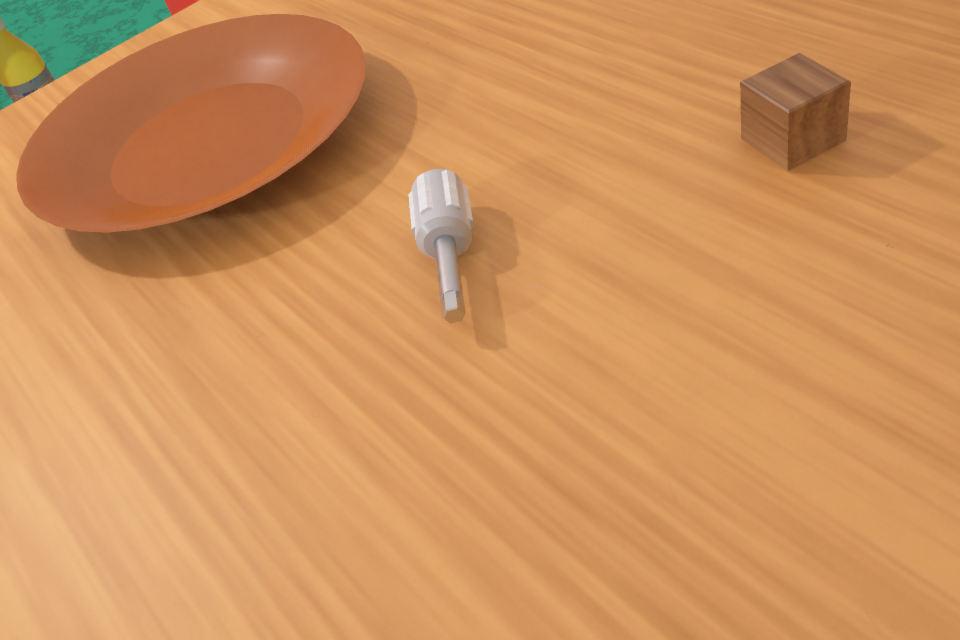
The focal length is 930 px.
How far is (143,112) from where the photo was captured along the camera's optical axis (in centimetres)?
54.9

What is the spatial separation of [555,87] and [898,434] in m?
0.261

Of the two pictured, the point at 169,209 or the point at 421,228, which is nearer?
the point at 421,228

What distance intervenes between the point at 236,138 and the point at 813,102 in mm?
301

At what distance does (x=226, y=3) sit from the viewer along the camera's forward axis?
645 millimetres

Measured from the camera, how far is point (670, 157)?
0.425 meters

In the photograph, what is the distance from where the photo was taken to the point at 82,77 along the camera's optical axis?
2.015 ft

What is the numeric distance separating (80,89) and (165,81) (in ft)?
0.159

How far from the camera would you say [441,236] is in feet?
1.290

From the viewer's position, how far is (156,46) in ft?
1.860

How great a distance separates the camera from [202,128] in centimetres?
52.6

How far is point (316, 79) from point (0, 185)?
196 millimetres

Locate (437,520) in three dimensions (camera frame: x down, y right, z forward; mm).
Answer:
(69, -15, 318)

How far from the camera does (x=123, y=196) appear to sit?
0.495 metres

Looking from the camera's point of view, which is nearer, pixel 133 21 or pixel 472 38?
pixel 472 38

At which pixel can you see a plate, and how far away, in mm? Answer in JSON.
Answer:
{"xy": [191, 123], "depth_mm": 533}

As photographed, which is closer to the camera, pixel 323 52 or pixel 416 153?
pixel 416 153

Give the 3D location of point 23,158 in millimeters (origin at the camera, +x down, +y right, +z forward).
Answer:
(-88, -249, 505)

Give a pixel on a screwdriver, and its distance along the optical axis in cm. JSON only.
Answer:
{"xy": [443, 232], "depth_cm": 39.3}
